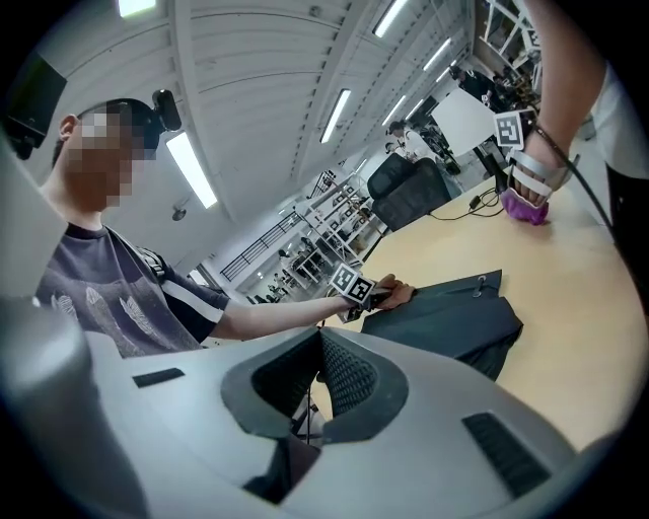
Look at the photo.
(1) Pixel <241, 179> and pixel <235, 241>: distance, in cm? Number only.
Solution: 172.8
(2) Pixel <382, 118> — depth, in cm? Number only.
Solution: 357.0
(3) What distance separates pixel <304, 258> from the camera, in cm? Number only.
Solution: 380.4
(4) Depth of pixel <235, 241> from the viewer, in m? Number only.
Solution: 3.599
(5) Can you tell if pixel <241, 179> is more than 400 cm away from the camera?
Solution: No.
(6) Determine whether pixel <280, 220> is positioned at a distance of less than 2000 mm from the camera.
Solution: No.
